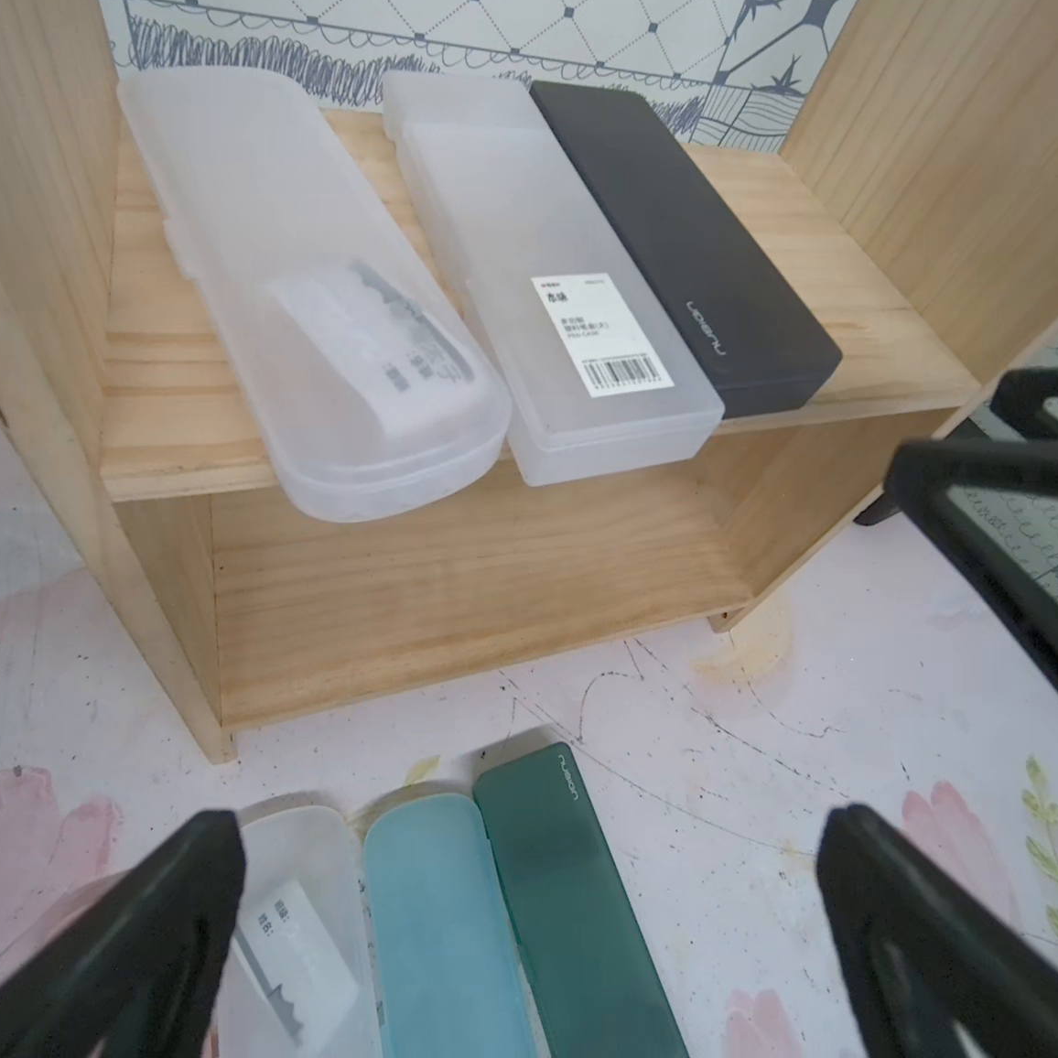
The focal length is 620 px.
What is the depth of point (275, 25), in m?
0.39
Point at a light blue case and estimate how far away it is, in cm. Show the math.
Position in the image: (442, 933)
Endpoints: (374, 939), (508, 923)
Size in pixels = √((508 - 374)² + (939 - 923)²) = 135 px
Actual size ≈ 7.6 cm
Distance = focal length × actual size / size in pixels = 620 × 7.6 / 135 = 34.9 cm
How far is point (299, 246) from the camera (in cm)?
21.3
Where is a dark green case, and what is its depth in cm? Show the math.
Position in the image: (582, 945)
Endpoints: (516, 939), (626, 898)
Size in pixels = √((626 - 516)² + (939 - 898)²) = 117 px
Actual size ≈ 7.0 cm
Distance = focal length × actual size / size in pixels = 620 × 7.0 / 117 = 37.1 cm
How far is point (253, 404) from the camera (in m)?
0.17
